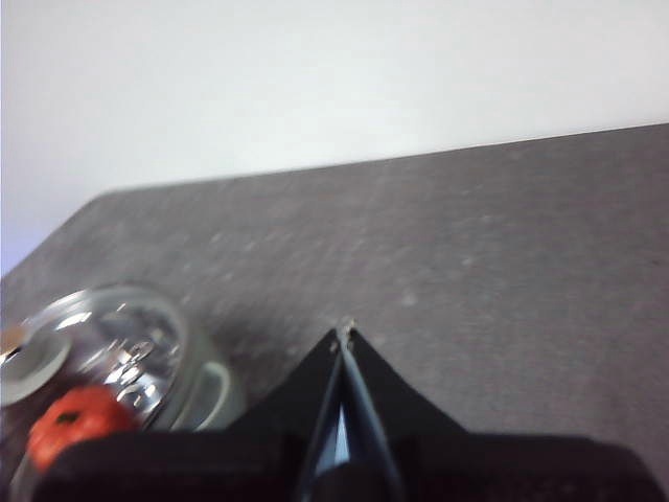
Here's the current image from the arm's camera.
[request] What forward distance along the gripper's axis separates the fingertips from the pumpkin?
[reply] ~19.2cm
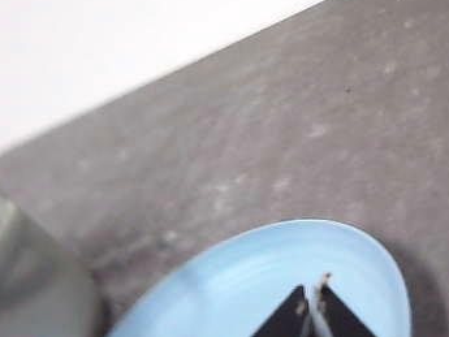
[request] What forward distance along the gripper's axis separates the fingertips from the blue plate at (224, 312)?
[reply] ~18.6cm
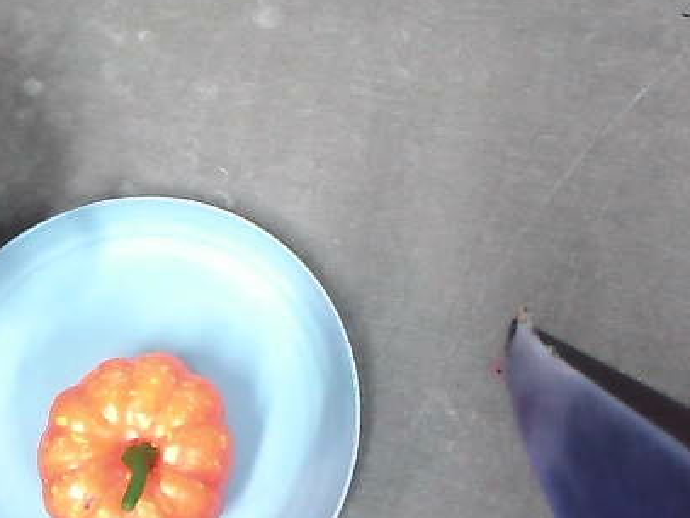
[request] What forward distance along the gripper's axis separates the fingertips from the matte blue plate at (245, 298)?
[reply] ~22.0cm
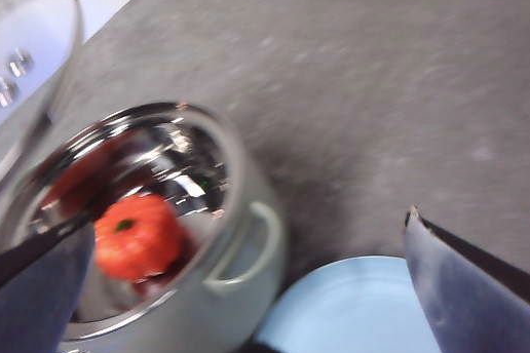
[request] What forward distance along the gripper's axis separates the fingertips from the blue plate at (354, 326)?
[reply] ~18.8cm
